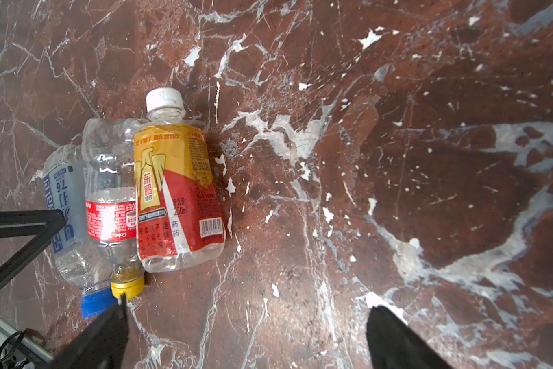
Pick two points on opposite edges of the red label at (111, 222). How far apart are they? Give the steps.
True size: about 3.2 cm
Opposite edges: (111, 203), (111, 241)
Size in pixels = 241 - 203 = 38 px
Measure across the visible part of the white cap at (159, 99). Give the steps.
True size: about 2.9 cm
Opposite edges: (146, 101), (181, 97)
Size in pixels = sqrt((181 - 146)^2 + (101 - 97)^2) = 35 px
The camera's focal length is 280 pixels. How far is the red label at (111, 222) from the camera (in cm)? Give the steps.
Distance from the camera = focal length * true size / size in pixels = 280 * 3.2 / 38 = 23.6 cm
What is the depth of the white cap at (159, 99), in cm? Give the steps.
Distance from the camera = focal length * true size / size in pixels = 280 * 2.9 / 35 = 23.2 cm
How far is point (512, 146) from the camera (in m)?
0.139
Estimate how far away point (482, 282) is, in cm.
14.2
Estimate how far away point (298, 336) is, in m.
0.194
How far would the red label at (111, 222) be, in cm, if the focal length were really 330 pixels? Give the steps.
Distance from the camera = focal length * true size / size in pixels = 330 * 3.2 / 38 = 27.8 cm
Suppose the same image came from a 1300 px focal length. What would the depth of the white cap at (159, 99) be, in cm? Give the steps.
Distance from the camera = focal length * true size / size in pixels = 1300 * 2.9 / 35 = 107.7 cm
